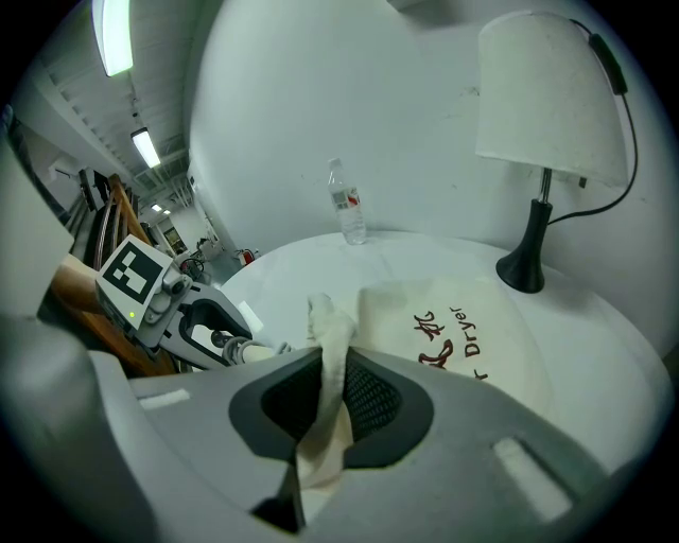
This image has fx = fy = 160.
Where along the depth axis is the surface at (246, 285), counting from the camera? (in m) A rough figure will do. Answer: 0.45 m
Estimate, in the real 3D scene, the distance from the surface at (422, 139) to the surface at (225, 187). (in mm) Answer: 1702 mm
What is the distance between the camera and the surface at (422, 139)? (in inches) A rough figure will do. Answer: 10 in
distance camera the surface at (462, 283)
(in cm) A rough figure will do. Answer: 24 cm
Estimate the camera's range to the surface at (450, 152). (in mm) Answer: 244 mm
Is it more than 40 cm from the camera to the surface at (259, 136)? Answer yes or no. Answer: Yes
